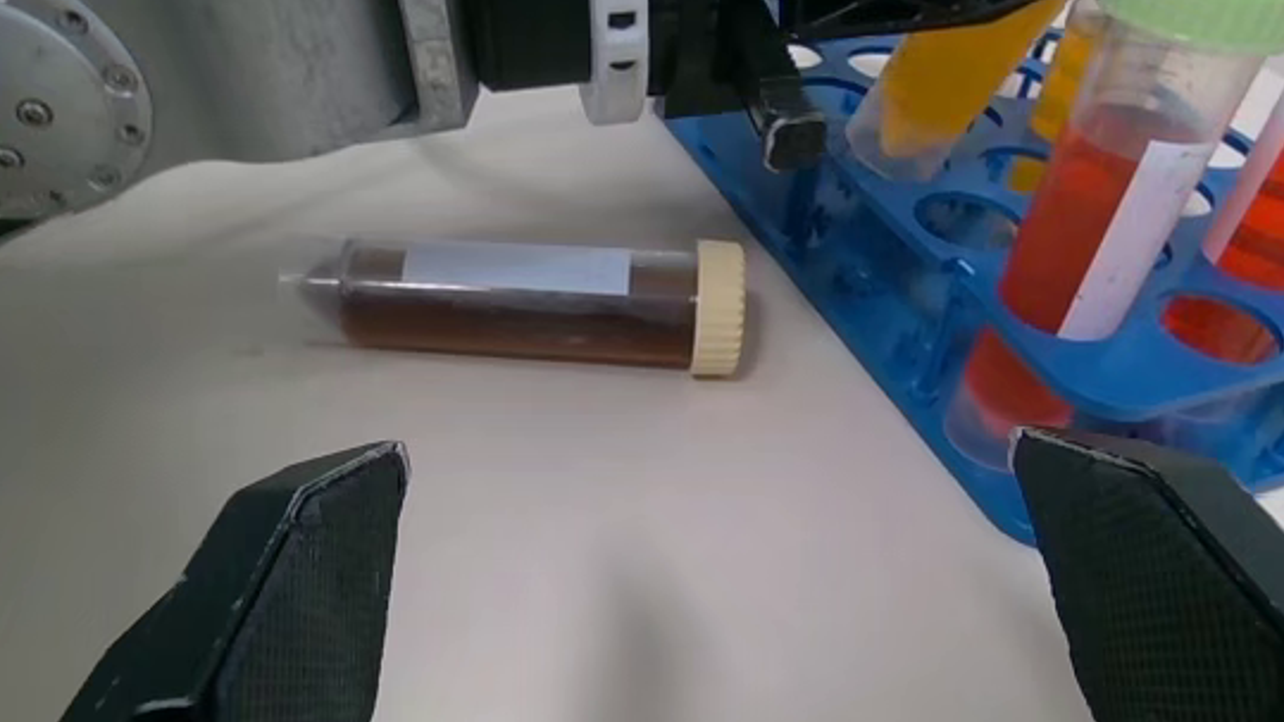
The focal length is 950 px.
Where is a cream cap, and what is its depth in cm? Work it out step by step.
Pixel: (718, 310)
Opposite edges: (716, 378), (725, 243)
Size in pixels = sqrt((725 - 716)**2 + (378 - 243)**2) = 135 px
Real size ~ 3.4 cm
Depth = focal length * real size / size in pixels = 950 * 3.4 / 135 = 23.9 cm
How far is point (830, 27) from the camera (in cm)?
18.8
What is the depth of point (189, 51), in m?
0.162
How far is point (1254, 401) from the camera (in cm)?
22.3
